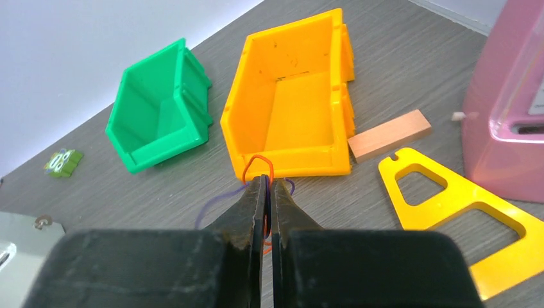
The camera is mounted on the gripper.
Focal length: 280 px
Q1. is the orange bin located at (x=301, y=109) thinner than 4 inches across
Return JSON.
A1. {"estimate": false}

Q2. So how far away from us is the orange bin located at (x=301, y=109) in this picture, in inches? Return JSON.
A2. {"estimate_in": 13.8}

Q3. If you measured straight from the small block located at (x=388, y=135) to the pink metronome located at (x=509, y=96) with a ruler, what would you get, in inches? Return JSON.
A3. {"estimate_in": 4.4}

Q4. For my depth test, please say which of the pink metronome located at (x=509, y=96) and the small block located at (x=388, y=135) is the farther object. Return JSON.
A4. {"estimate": "small block"}

